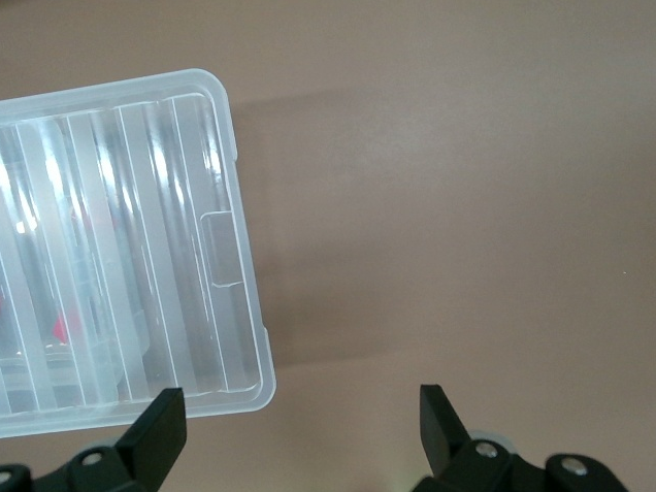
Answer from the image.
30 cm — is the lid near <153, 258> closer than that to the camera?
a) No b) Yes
a
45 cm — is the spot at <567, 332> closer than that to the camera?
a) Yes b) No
b
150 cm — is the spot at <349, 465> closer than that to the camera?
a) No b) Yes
b
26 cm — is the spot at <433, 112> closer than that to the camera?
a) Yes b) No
b
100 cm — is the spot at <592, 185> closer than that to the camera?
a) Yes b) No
a
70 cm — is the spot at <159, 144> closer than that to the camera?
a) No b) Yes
b
